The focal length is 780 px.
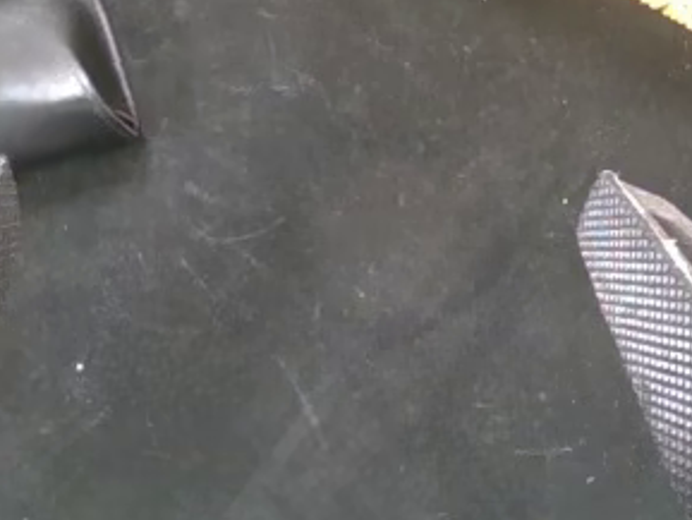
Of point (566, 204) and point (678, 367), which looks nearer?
point (678, 367)

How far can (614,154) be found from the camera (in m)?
0.279

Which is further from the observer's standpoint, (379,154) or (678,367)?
(379,154)

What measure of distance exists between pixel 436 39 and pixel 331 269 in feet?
0.304

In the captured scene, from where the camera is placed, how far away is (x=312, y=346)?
0.276m

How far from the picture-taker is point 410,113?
28.6 cm

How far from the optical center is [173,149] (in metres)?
0.290

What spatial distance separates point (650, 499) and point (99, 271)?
20.2 cm

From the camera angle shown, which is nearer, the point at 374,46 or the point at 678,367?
the point at 678,367

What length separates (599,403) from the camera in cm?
26.8

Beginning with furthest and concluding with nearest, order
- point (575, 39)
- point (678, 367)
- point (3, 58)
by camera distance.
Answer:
point (575, 39) → point (3, 58) → point (678, 367)

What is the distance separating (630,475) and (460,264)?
0.280 ft

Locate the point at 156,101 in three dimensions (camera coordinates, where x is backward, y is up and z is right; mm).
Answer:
(-293, 61, -73)

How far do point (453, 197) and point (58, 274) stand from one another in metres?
0.149

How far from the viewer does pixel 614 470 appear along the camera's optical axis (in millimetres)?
265

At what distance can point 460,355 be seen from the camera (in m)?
0.273

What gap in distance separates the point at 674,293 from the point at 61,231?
0.778ft

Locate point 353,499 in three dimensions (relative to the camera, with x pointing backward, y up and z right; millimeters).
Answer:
(-268, -81, 2)

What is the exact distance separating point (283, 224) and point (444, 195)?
0.189ft

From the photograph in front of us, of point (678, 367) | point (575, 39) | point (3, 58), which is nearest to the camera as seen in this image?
point (678, 367)

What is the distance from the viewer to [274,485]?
270 mm

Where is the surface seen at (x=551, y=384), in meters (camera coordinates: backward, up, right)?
(-0.270, -0.041, 0.067)

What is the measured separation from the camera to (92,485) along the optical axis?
0.274m
